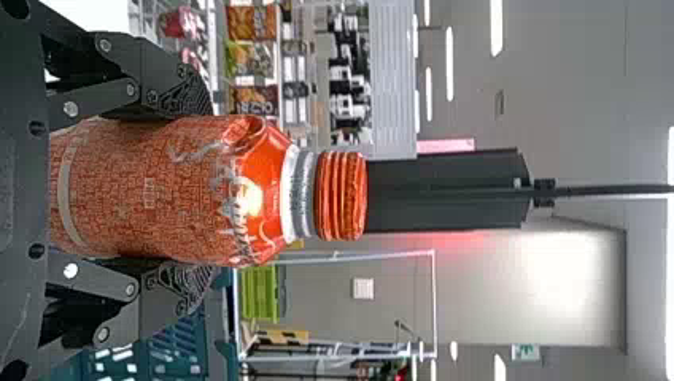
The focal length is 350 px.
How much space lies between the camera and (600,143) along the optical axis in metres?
2.257

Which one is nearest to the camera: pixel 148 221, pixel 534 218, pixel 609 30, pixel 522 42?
pixel 148 221

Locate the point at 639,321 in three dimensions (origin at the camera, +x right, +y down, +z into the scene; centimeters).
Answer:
(166.3, 72.9, 187.5)

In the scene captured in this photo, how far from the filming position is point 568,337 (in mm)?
2036

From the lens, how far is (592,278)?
2011 millimetres

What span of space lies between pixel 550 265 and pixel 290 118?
1.775 metres

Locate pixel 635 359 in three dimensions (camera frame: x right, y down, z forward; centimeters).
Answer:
(166.6, 95.6, 191.1)

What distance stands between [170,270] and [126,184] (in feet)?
0.124

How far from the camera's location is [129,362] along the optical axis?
0.511 meters

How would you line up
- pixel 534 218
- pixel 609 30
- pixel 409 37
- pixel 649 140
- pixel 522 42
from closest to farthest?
pixel 409 37
pixel 649 140
pixel 609 30
pixel 534 218
pixel 522 42

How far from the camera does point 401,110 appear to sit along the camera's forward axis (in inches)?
60.23

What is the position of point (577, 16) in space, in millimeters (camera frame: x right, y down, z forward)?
(1774, -1275, 2511)

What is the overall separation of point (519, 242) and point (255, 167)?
7.398ft

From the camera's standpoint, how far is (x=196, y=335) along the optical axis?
49.5cm

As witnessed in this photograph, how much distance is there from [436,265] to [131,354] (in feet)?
6.108

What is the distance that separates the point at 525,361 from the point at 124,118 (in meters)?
3.881

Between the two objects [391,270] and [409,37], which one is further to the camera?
[391,270]

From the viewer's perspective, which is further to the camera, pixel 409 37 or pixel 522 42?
pixel 522 42

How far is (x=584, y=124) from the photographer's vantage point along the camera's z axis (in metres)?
2.429

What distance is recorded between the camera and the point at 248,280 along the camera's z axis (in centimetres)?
194.3

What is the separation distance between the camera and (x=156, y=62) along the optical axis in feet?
0.430

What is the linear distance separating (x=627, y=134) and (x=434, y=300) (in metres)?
1.521
